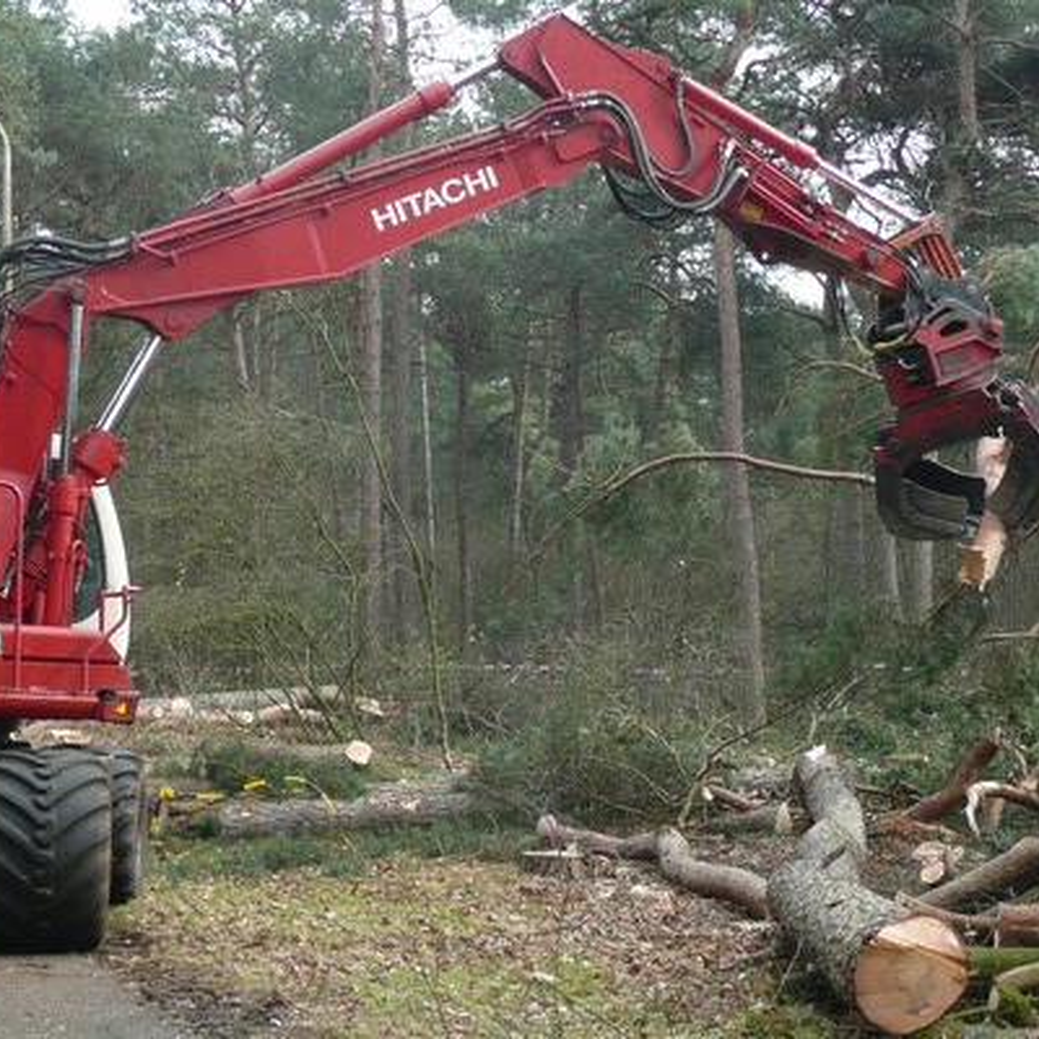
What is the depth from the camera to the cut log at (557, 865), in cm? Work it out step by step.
Opposite edges: (520, 863), (585, 863)
Physical size parallel to the image plane ≈ 39.8 cm
Apparent size = 585 - 520 = 65 px
Focal length ≈ 1860 px
Depth = focal length × physical size / apparent size = 1860 × 39.8 / 65 = 1138.9 cm
